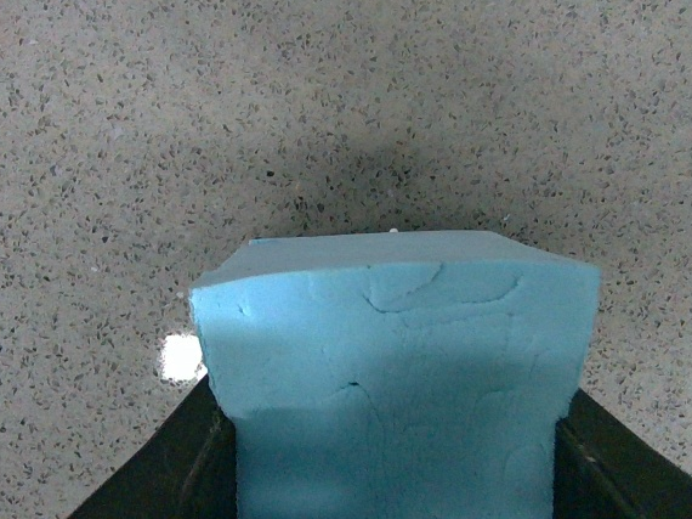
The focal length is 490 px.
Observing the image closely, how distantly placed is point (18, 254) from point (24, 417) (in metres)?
0.065

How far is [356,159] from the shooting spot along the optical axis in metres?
0.195

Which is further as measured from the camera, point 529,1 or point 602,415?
point 529,1

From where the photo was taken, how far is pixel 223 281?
0.233 ft

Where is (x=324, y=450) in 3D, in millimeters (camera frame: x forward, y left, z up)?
(74, 3, -29)

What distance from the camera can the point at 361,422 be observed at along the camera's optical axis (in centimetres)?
7.3

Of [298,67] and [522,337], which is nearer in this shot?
[522,337]

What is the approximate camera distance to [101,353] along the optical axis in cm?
19.0

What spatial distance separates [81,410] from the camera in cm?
19.0

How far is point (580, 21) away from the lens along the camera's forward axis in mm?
201

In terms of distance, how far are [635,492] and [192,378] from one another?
6.45 inches

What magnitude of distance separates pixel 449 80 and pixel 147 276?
0.145 m

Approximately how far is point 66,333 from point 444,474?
17.0 centimetres

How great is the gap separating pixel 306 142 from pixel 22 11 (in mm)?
122

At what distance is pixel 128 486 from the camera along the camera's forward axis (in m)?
0.060

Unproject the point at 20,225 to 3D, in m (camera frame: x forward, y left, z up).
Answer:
(0.185, 0.129, 0.013)

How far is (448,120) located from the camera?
0.198 meters

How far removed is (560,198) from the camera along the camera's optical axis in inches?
7.98

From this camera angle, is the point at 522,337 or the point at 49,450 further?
the point at 49,450

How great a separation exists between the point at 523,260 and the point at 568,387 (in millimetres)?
21

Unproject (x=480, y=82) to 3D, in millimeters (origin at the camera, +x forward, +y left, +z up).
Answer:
(199, -55, 72)
